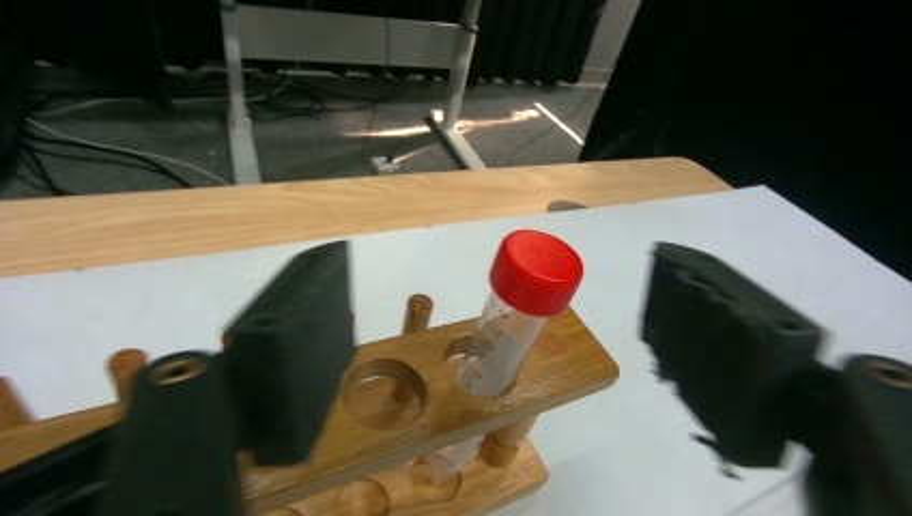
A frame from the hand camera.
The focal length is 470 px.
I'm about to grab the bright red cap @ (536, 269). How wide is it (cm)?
Roughly 2.0 cm.
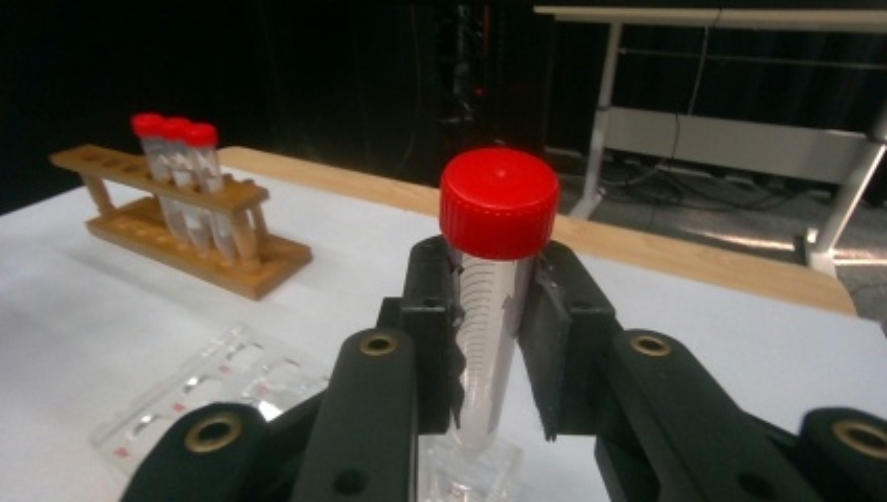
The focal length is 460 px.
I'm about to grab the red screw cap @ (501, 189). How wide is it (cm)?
Roughly 1.7 cm.
